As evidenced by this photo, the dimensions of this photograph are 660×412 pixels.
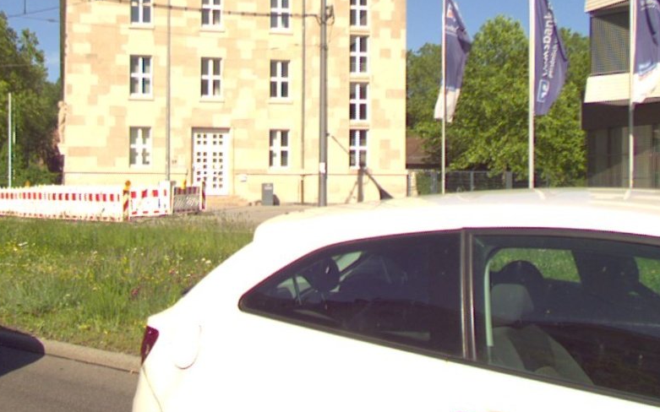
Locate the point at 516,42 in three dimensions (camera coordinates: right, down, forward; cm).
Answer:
(1443, -1255, 6886)

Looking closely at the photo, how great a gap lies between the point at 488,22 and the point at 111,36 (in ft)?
131

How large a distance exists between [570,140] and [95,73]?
3982 cm

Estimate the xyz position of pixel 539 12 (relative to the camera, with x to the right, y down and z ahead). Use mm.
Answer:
(5620, -5162, 23944)

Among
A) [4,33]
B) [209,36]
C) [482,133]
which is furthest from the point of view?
[482,133]

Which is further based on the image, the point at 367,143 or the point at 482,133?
the point at 482,133

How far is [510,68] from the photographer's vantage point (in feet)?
232

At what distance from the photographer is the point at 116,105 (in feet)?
133

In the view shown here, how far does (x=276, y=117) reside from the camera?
43244mm

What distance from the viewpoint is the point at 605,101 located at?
3628 cm

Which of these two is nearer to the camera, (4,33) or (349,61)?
(349,61)

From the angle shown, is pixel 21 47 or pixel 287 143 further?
pixel 21 47

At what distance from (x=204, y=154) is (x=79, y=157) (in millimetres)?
6337

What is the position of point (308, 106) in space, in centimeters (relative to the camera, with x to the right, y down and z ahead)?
(-123, -491, 4302)

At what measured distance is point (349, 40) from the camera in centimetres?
4288

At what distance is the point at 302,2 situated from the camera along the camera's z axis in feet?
143

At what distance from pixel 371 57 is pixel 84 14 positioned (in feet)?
47.7

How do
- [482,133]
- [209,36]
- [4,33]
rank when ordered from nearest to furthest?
[209,36] → [4,33] → [482,133]

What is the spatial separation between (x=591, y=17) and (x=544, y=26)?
14.0 meters

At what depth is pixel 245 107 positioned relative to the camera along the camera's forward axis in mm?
42727

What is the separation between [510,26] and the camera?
71.2 metres

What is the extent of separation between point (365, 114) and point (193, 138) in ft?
28.8

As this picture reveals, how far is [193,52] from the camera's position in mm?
41810
